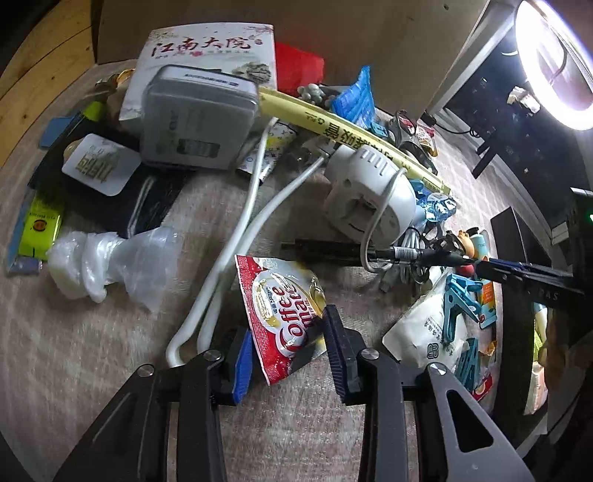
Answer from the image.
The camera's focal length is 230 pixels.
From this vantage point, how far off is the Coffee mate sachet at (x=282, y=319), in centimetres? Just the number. 10.6
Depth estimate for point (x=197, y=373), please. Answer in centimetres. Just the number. 6.6
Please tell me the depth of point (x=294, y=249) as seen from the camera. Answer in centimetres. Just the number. 14.8
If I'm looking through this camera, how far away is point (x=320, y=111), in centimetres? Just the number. 14.0
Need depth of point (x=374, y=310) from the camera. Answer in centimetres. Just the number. 15.1
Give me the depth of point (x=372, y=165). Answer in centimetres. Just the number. 12.6
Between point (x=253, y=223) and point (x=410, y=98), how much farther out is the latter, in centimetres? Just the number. 11.1
